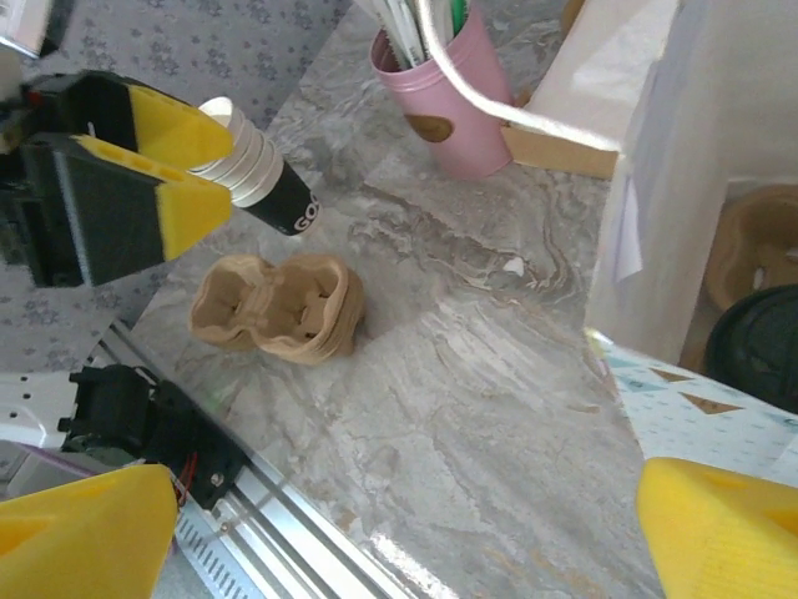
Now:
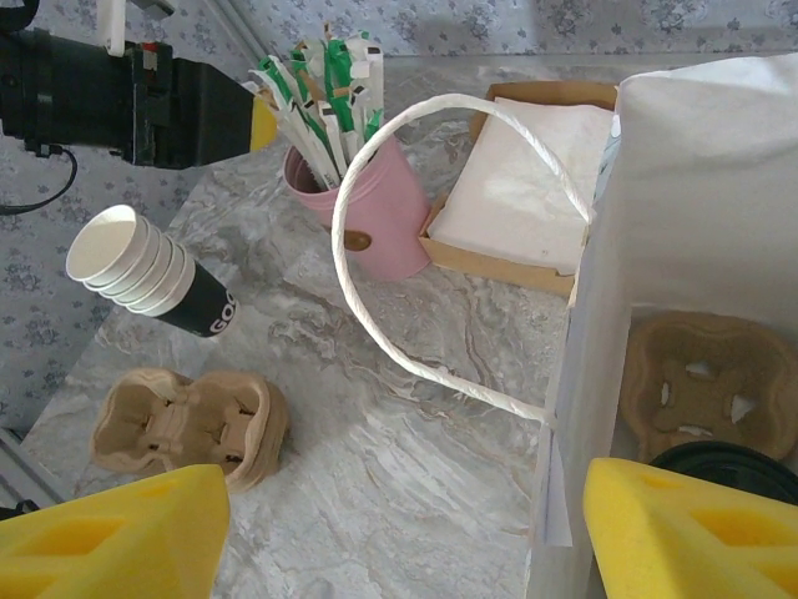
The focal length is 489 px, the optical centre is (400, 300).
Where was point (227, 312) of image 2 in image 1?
[310, 211]
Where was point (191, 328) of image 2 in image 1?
[277, 224]
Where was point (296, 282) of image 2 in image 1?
[376, 185]
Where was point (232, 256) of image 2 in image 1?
[317, 164]
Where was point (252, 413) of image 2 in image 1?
[330, 293]
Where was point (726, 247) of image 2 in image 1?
out of view
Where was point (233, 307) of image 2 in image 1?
[316, 208]
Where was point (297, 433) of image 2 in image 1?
[371, 320]
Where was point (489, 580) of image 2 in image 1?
[552, 452]
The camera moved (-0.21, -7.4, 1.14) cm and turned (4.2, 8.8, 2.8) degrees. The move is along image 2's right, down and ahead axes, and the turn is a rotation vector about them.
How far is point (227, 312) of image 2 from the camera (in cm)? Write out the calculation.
In image 1: (310, 211)
Lens distortion: small
Without the rotation = (310, 211) rotated by (-4.2, -8.8, -2.8) degrees = (227, 251)
Shift in y = 251 − 312 = -61 px
Pixels from centre = 251 − 300 = -49 px
Depth = (focal length × move down − pixels from centre × move ahead) / shift = (489 × (-7.4) − (-49) × 1.14) / (-61) = (-3618.6 − (-55.86)) / (-61) = -3562.74 / (-61) = 58.4 cm
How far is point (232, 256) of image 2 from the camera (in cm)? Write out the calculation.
In image 1: (317, 164)
Lens distortion: small
Without the rotation = (317, 164) rotated by (-4.2, -8.8, -2.8) degrees = (233, 204)
Shift in y = 204 − 256 = -52 px
Pixels from centre = 204 − 300 = -96 px
Depth = (focal length × move down − pixels from centre × move ahead) / shift = (489 × (-7.4) − (-96) × 1.14) / (-52) = (-3618.6 − (-109.44)) / (-52) = -3509.16 / (-52) = 67.5 cm
